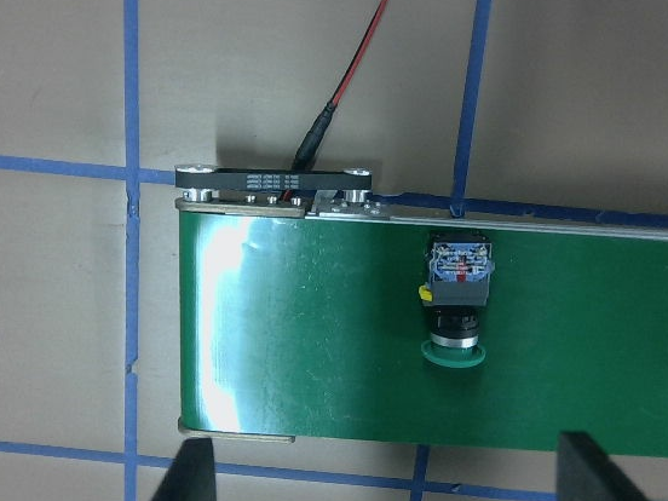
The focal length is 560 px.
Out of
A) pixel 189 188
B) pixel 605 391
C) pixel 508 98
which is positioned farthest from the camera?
pixel 508 98

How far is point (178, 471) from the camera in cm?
12.7

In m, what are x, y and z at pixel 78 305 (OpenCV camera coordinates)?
(-0.201, 0.043, 0.442)

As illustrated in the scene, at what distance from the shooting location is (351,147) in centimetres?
40.5

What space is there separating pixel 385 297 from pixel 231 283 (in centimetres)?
9.8

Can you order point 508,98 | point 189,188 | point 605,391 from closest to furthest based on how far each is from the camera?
point 189,188
point 605,391
point 508,98

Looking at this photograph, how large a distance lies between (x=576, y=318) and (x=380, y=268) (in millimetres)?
130

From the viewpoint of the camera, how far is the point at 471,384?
37.0cm

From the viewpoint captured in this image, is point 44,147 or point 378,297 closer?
point 378,297

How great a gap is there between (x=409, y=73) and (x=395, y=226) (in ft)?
0.392

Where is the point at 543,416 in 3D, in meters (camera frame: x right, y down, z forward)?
(0.139, 0.111, 0.373)

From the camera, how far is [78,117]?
407 millimetres

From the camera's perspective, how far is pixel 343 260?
1.158ft

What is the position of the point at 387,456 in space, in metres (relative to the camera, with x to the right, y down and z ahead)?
(0.045, 0.171, 0.467)

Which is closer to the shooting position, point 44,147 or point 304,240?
point 304,240

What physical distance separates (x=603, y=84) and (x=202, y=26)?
0.282 m

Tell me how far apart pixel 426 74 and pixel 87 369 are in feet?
1.145

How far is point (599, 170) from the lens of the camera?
0.405 metres

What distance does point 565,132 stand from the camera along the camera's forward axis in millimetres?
399

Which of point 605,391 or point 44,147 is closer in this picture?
point 605,391

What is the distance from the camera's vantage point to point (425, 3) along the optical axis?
38.1 cm

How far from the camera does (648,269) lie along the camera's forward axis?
349mm

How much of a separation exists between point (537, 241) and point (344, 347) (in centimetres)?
14.0
